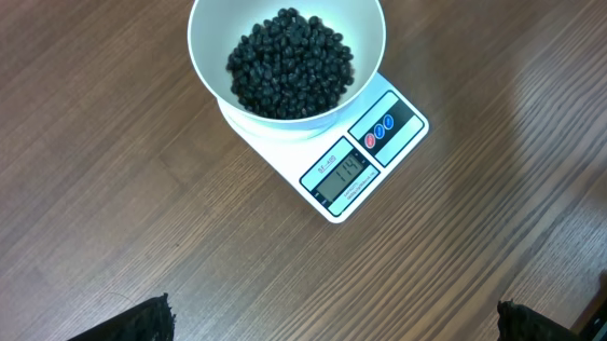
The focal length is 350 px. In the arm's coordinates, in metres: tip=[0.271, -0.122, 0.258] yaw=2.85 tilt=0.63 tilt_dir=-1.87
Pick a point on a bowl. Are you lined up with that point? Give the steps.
Bowl: pixel (223, 19)
Where the gripper would land if it went straight down: (339, 273)
Offset right in the image: about -0.111 m
Offset up in the image: about 0.234 m
Image right, in the arm's axes = (cos(yaw), sin(yaw)) = (cos(2.85), sin(2.85)) = (-0.958, 0.287)
Image up, in the arm's axes = (-sin(yaw), cos(yaw)) = (-0.287, -0.958)
Move = offset right * image right + offset up * image up = -0.111 * (-0.958, 0.287) + 0.234 * (-0.287, -0.958) = (0.039, -0.256) m
Goal = tip + move = (0.271, -0.122) + (0.039, -0.256) = (0.310, -0.378) m
Length of the move = sqrt(0.039^2 + (-0.256)^2) = 0.259 m
Lined up (within 0.02 m)? 0.259 >= 0.02, so no
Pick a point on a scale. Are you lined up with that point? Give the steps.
Scale: pixel (335, 161)
Where the gripper would land if it went straight down: (339, 273)
Offset right in the image: about -0.005 m
Offset up in the image: about 0.114 m
Image right, in the arm's axes = (cos(yaw), sin(yaw)) = (cos(2.85), sin(2.85)) = (-0.958, 0.287)
Image up, in the arm's axes = (-sin(yaw), cos(yaw)) = (-0.287, -0.958)
Move = offset right * image right + offset up * image up = -0.005 * (-0.958, 0.287) + 0.114 * (-0.287, -0.958) = (-0.028, -0.111) m
Goal = tip + move = (0.271, -0.122) + (-0.028, -0.111) = (0.243, -0.233) m
Length of the move = sqrt((-0.028)^2 + (-0.111)^2) = 0.114 m
Lined up (within 0.02 m)? 0.114 >= 0.02, so no
